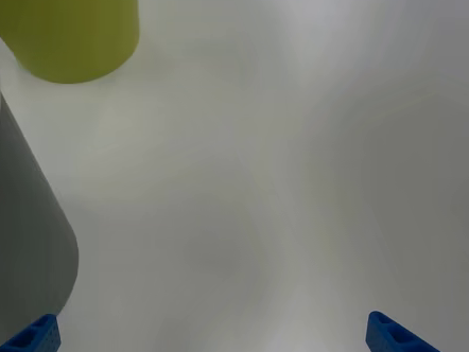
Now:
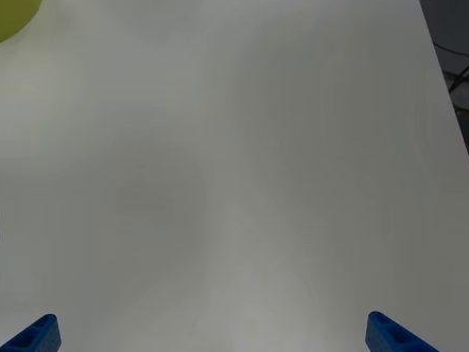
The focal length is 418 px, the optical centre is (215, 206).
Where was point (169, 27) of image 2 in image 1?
[254, 90]
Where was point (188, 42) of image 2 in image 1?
[271, 109]
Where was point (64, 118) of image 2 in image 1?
[149, 163]
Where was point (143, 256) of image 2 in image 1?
[212, 312]
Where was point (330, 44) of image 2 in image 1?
[403, 133]
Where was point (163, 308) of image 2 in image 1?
out of view
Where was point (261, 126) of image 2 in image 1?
[332, 204]
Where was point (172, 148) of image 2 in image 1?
[247, 211]
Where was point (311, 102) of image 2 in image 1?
[380, 187]
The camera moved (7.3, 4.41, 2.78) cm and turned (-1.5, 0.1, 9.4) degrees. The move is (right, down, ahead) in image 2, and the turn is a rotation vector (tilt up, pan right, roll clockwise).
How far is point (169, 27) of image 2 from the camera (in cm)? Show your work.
Same point in image 1: (254, 90)
Lens distortion: small
With the camera's turn undone = (254, 90) rotated by (1.5, -0.1, -9.4) degrees = (233, 73)
Shift in x = 233 - 169 = 64 px
Pixels from centre = 233 - 215 = 18 px
Depth = (focal length · move right - pixels from centre · move ahead) / shift = (418 · 7.3 - 18 · 2.78) / 64 = (3051.4 - 50.04) / 64 = 3001.36 / 64 = 46.9 cm
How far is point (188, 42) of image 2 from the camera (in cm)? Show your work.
Same point in image 1: (271, 109)
Lens distortion: small
With the camera's turn undone = (271, 109) rotated by (1.5, -0.1, -9.4) degrees = (253, 90)
Shift in x = 253 - 188 = 65 px
Pixels from centre = 253 - 215 = 38 px
Depth = (focal length · move right - pixels from centre · move ahead) / shift = (418 · 7.3 - 38 · 2.78) / 65 = (3051.4 - 105.64) / 65 = 2945.76 / 65 = 45.3 cm
